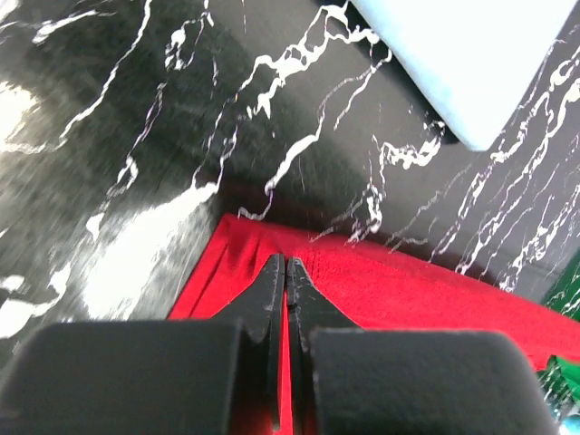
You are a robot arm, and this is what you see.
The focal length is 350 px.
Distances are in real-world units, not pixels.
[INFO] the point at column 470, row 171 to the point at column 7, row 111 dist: 13 inches
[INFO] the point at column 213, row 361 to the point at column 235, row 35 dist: 8 inches
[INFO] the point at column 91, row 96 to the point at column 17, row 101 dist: 1 inch
